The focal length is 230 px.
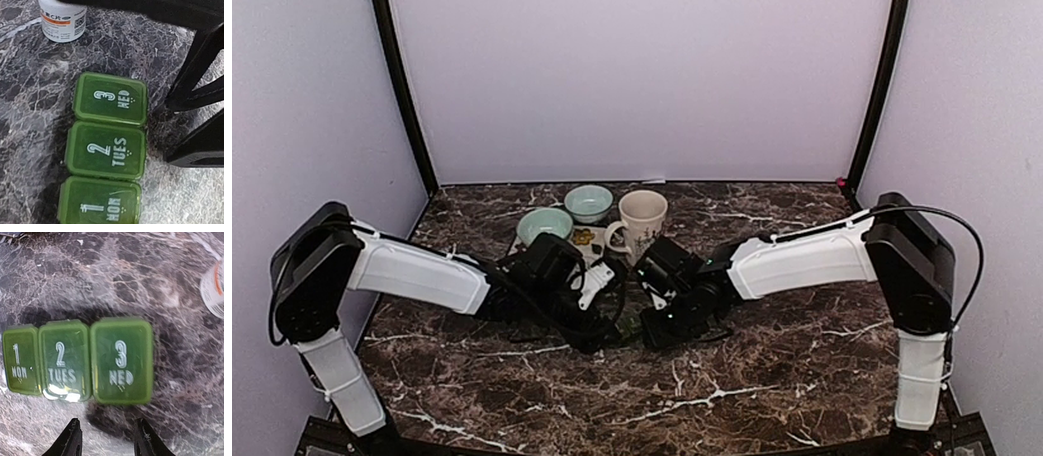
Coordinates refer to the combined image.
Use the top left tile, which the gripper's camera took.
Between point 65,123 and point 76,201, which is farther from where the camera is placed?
point 65,123

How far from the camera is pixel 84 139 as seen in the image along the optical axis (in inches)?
4.52

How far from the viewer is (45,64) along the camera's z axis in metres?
0.151

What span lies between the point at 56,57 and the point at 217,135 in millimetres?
117

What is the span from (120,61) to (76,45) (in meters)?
0.034

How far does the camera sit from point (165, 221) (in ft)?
0.434

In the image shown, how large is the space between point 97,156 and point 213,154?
0.056 m

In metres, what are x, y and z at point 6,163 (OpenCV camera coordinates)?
(-0.064, 0.031, 0.125)

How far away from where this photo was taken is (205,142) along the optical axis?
0.093 meters

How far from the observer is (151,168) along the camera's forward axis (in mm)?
142

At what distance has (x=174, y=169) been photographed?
14.5 centimetres

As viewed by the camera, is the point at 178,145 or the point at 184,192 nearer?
the point at 178,145

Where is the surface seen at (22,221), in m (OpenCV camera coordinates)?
(-0.052, 0.065, 0.116)

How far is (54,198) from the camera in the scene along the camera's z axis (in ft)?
0.409

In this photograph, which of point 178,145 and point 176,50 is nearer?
point 178,145

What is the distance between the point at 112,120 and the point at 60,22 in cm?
7.2

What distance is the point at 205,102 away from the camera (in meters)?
0.139
